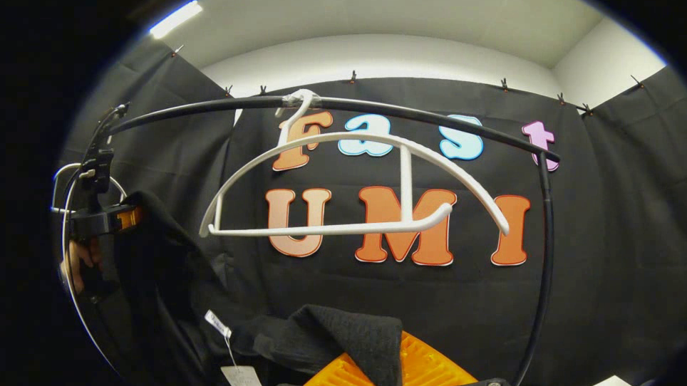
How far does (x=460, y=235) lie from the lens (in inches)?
29.02

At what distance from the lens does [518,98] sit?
80.6 cm

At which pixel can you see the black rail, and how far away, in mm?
(388, 108), 272 mm

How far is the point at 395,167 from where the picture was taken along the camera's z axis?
2.933ft

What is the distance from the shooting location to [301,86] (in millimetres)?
1200

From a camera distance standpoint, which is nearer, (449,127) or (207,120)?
(449,127)

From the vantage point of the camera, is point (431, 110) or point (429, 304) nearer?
point (429, 304)

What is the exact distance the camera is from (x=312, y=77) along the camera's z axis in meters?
1.258

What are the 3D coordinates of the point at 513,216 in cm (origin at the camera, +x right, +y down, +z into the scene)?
(63.9, 8.1, 68.5)

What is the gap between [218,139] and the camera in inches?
42.05

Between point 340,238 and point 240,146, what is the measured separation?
2.540 feet

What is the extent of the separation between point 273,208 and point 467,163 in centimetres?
87.7

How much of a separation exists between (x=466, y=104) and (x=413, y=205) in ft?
2.011

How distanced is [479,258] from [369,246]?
1.389ft

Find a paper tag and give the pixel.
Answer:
[244, 382]

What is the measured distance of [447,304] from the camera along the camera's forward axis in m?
0.679

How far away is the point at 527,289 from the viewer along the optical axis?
1.917 ft

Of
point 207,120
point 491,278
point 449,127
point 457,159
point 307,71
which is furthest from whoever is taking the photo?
point 307,71

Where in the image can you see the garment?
[346,342]

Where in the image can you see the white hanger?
(353, 189)

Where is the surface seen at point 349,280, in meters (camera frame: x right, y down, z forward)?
(0.015, 0.384, 0.830)
